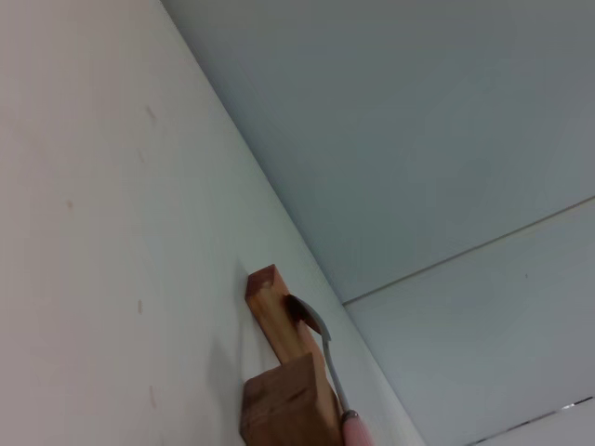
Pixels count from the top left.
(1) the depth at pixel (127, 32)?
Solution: Around 11.8 inches.
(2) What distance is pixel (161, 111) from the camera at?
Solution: Around 11.4 inches.
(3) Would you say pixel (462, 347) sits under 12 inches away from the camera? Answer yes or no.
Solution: No.
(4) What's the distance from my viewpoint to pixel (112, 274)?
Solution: Around 6.3 inches.
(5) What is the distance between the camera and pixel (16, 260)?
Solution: Around 4.8 inches.
